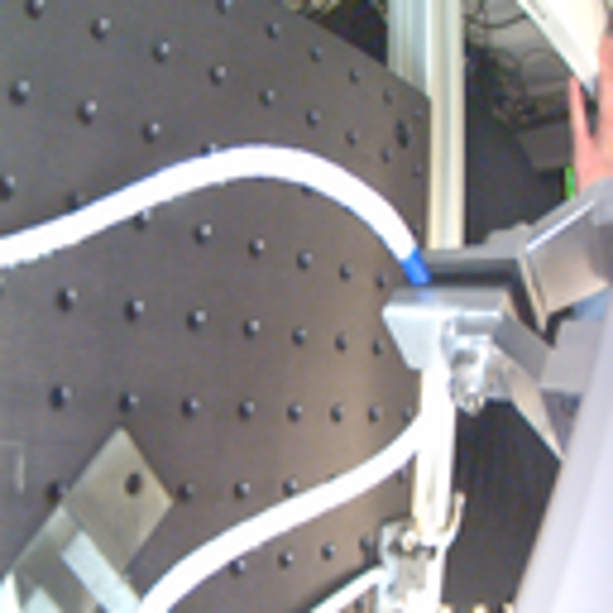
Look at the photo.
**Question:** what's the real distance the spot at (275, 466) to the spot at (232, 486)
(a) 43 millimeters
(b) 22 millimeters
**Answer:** b

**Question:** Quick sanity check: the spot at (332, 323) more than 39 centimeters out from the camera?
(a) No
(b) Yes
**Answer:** a

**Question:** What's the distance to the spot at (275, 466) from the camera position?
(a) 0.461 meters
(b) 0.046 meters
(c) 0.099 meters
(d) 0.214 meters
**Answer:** d

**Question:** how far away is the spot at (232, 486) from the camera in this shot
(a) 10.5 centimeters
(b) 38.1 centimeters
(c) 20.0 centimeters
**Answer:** c

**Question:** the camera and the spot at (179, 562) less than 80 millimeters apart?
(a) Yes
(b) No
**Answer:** b

